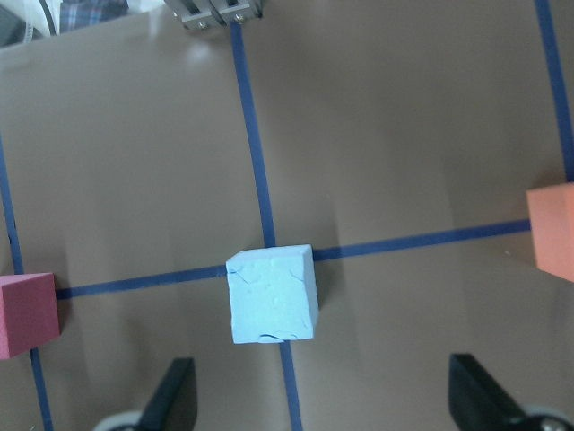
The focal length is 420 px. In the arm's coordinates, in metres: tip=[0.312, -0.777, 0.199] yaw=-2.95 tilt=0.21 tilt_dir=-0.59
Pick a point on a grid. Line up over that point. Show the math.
Grid: at (435, 238)
Spot straight below the gripper: (337, 291)
Gap right in the image ≈ 0.079 m
Gap up in the image ≈ 0.043 m
Image right, in the arm's axes = (cos(yaw), sin(yaw)) = (cos(-2.95), sin(-2.95)) = (-0.982, -0.190)
Image up, in the arm's axes = (-sin(yaw), cos(yaw)) = (0.190, -0.982)
Move = gap right × image right + gap up × image up = 0.079 × (-0.982, -0.190) + 0.043 × (0.190, -0.982) = (-0.069, -0.057) m
Target = tip + move = (0.312, -0.777) + (-0.069, -0.057) = (0.243, -0.834) m
Distance to move = √((-0.069)² + (-0.057)²) = 0.089 m
Lined up before the move (within 0.02 m)? 0.089 ≥ 0.02, so no
